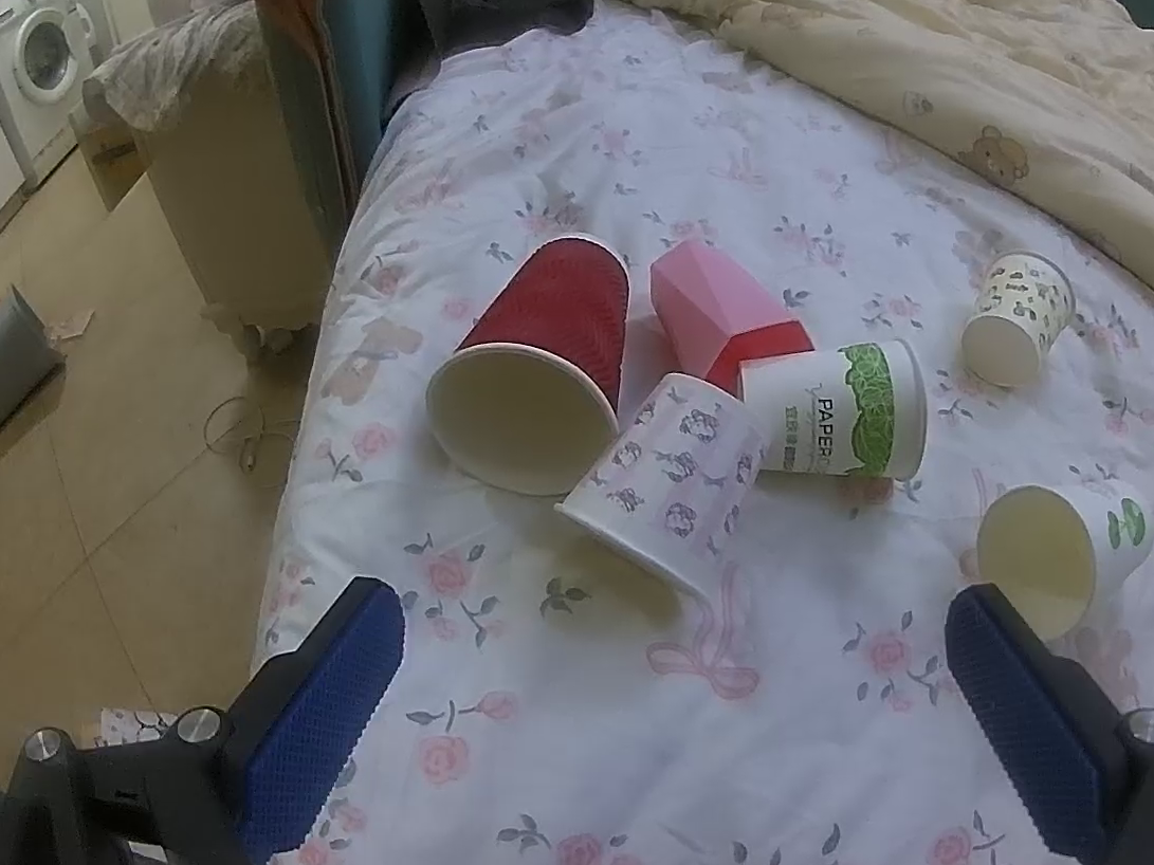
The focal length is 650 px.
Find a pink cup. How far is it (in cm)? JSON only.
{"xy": [722, 316], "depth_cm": 30.8}
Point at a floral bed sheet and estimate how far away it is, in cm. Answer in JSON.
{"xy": [670, 781], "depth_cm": 21.7}
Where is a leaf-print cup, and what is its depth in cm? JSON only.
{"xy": [1019, 316], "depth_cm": 34.8}
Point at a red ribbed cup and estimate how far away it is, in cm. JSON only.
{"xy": [543, 369], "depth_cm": 25.5}
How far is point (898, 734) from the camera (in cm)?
23.7
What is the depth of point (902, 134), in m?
0.582
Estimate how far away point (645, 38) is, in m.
0.704
